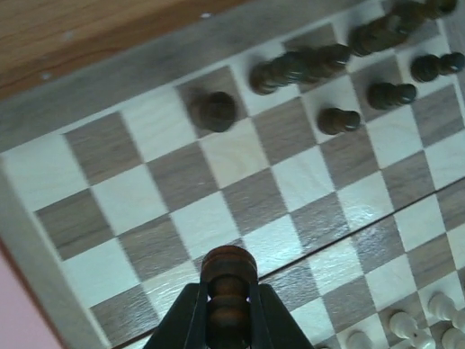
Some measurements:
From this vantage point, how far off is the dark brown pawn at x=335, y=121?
~178 mm
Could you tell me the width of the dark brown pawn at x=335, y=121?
~12 mm
